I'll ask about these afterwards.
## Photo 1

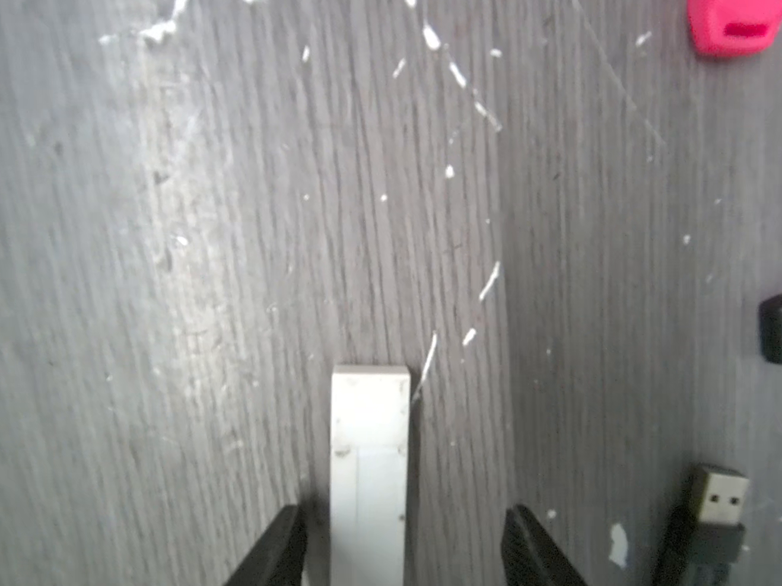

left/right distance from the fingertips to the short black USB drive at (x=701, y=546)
Right: 7.4 centimeters
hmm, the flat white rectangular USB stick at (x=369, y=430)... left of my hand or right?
Left
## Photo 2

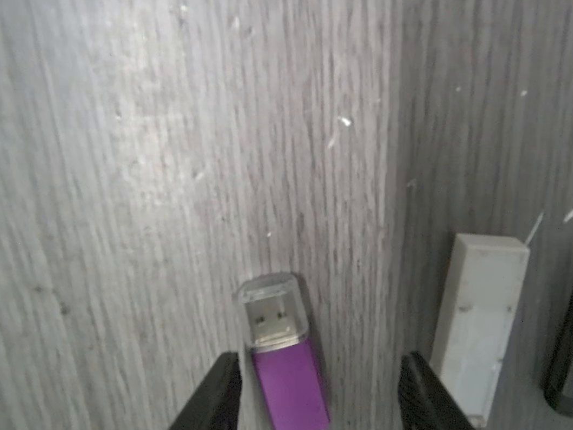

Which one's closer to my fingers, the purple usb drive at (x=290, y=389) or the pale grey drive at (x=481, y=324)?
The purple usb drive
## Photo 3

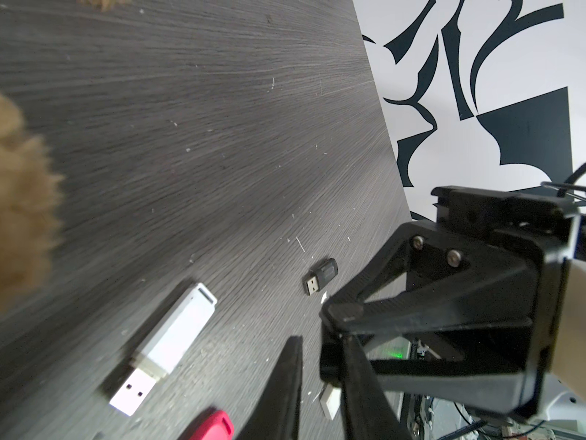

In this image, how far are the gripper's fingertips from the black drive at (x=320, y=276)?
13.4 centimeters
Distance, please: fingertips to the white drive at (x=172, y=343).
7.2 centimeters
